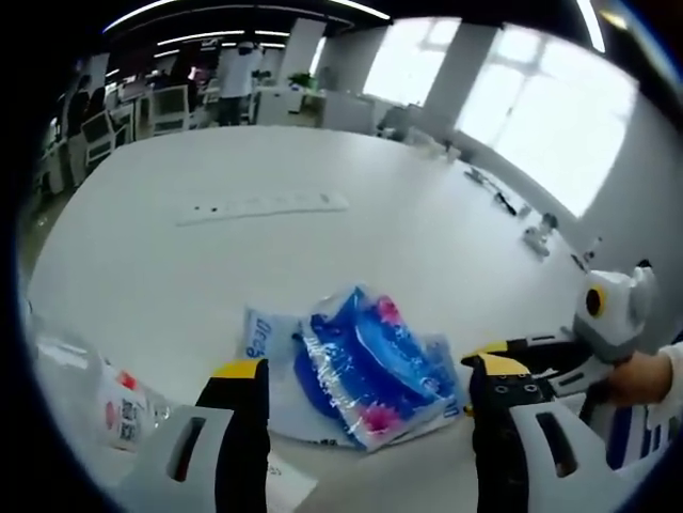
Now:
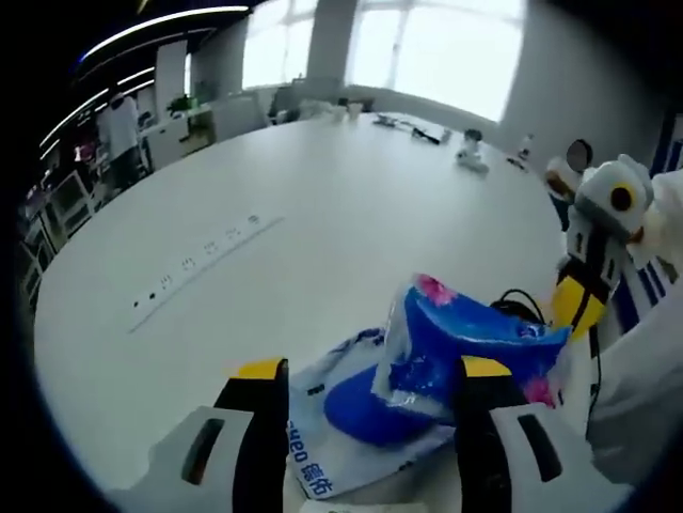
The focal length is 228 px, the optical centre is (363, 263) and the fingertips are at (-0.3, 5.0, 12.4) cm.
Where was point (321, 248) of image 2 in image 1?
[369, 246]
